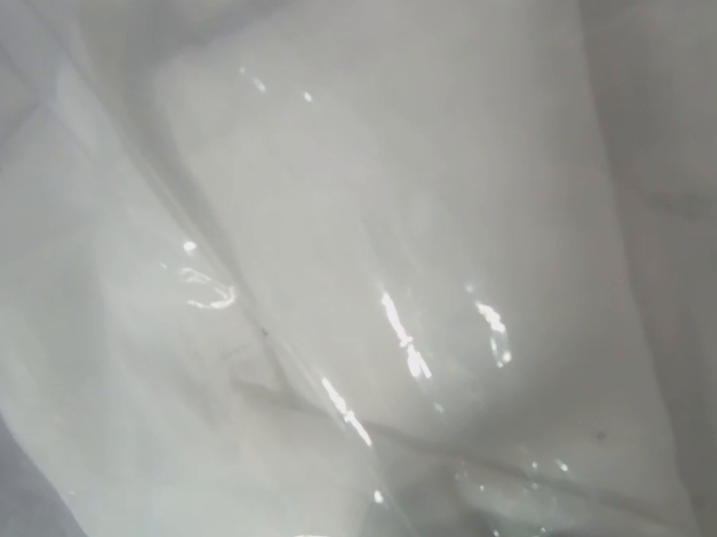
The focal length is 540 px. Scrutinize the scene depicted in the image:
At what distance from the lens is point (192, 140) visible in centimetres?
8.6

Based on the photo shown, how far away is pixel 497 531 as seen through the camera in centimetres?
10.2

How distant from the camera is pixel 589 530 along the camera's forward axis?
9.2 cm

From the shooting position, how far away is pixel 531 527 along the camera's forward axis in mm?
98
